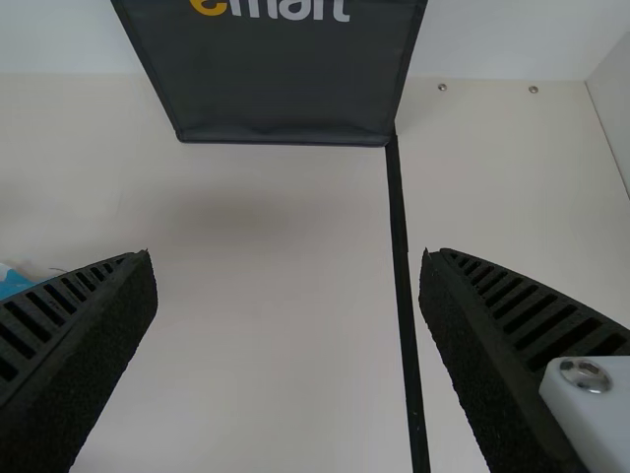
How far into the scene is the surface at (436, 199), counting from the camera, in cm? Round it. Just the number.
51
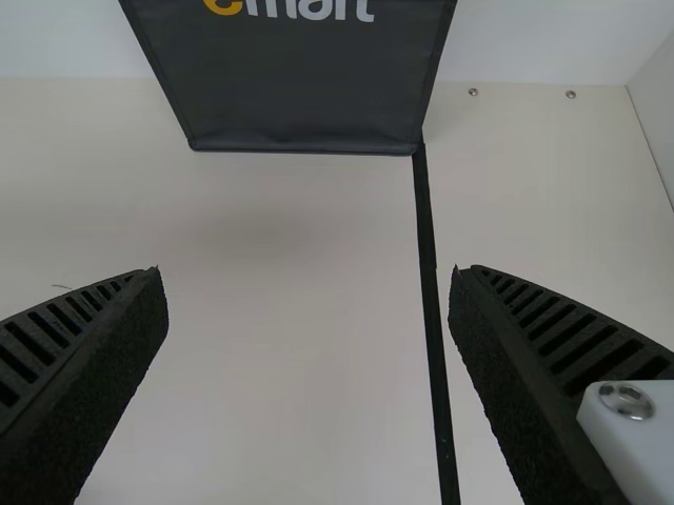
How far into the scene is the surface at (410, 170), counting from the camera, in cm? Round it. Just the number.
53
